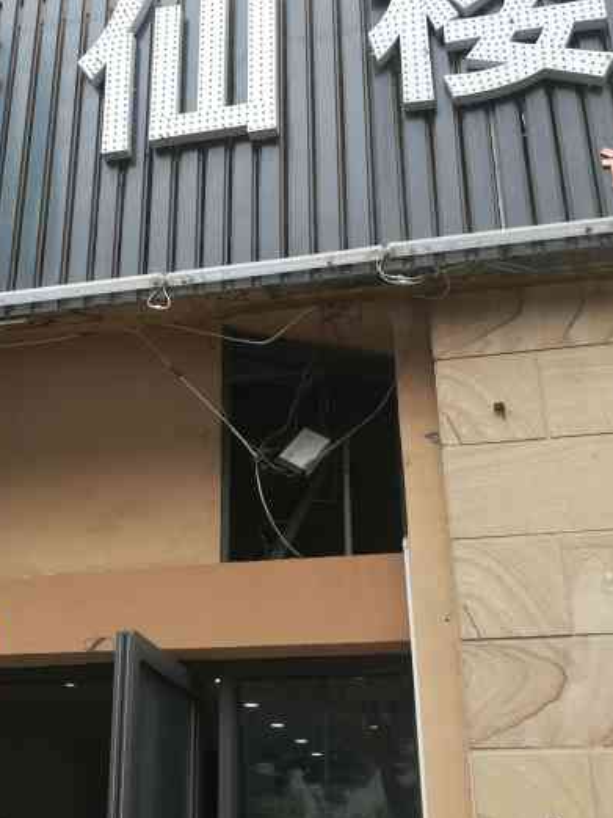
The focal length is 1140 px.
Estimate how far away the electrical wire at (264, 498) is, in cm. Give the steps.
Edge pixels: (266, 462), (284, 557)
Real size ≈ 31.4 cm
Size in the image = √((284 − 266)² + (557 − 462)²) = 97 px
Depth = focal length × real size ÷ size in the image = 1140 × 31.4 ÷ 97 = 369.0 cm
